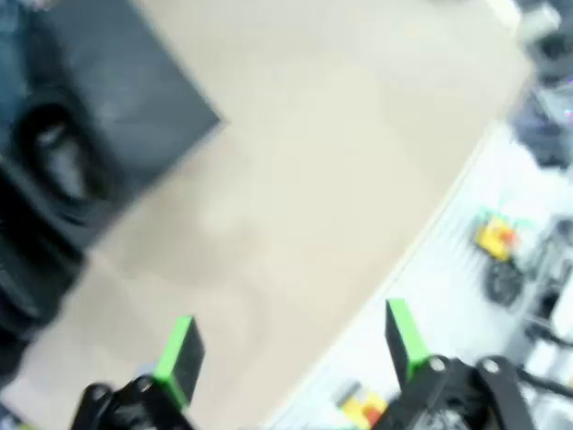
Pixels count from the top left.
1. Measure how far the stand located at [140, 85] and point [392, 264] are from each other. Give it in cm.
42.4 centimeters
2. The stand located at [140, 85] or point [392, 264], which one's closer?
The stand located at [140, 85]
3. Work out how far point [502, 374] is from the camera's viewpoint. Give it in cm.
7.9 centimeters
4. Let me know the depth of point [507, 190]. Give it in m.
0.723 meters
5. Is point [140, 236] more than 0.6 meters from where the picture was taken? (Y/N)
N
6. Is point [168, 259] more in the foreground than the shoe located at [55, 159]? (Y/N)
N
